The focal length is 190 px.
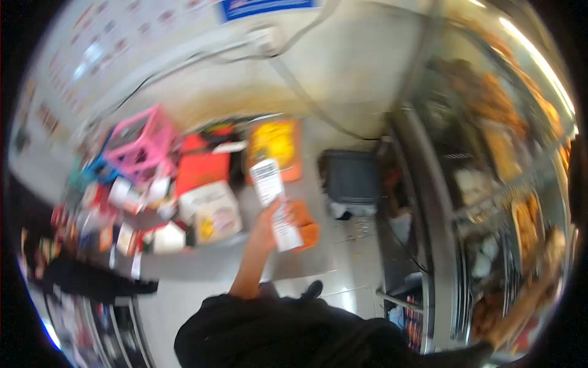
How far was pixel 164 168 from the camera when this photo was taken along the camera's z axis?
70.4 centimetres

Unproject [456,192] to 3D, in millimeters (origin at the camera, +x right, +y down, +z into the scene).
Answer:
(536, 37, 457)

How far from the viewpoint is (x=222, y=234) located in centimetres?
66.1

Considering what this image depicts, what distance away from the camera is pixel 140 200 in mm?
673

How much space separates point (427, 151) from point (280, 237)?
60.8 centimetres

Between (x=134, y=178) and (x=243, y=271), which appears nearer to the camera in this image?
(x=243, y=271)

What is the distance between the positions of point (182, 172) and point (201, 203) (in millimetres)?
213

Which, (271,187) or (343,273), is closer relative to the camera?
(271,187)

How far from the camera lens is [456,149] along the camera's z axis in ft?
1.545

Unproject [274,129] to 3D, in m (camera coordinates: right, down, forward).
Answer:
(-0.097, -0.226, 0.805)

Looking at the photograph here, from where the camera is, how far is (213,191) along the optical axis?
0.596 m

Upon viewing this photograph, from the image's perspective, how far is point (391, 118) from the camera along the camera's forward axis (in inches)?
30.41

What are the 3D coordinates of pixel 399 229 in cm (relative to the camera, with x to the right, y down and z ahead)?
(69.7, 32.3, 111.1)

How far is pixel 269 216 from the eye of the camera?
36.7 centimetres

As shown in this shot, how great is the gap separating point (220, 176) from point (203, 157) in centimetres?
12.5

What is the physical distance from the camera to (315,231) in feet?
2.112

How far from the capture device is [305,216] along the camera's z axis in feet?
2.146

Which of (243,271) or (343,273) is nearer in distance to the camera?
(243,271)

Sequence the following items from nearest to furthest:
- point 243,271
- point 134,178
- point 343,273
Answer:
point 243,271 → point 134,178 → point 343,273

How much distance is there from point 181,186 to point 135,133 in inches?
12.56

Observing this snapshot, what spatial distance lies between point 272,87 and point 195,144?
41.3 centimetres

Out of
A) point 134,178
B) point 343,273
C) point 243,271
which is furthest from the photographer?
point 343,273

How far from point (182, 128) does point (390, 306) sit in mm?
1603
